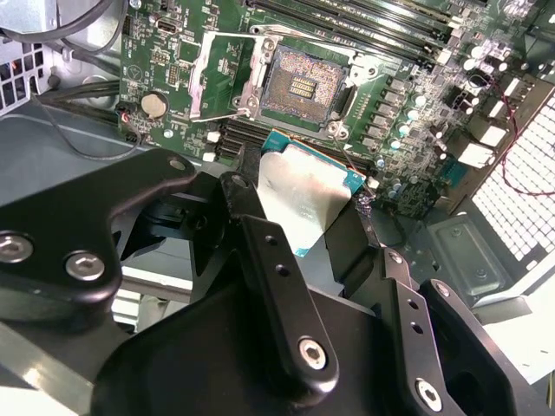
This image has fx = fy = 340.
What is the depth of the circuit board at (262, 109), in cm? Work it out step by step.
Physical size ≈ 28.2 cm
Edge pixels: (127, 109), (473, 109)
Size in the image = 473 - 127 = 346 px
Depth = focal length · physical size / size in the image = 340 · 28.2 / 346 = 27.7 cm
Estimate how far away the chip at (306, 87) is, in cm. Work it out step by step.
Physical size ≈ 5.8 cm
Edge pixels: (268, 76), (337, 96)
Size in the image = √((337 - 268)² + (96 - 76)²) = 72 px
Depth = focal length · physical size / size in the image = 340 · 5.8 / 72 = 27.4 cm
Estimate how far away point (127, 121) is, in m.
0.29
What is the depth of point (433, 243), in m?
0.28
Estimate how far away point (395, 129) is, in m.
0.29
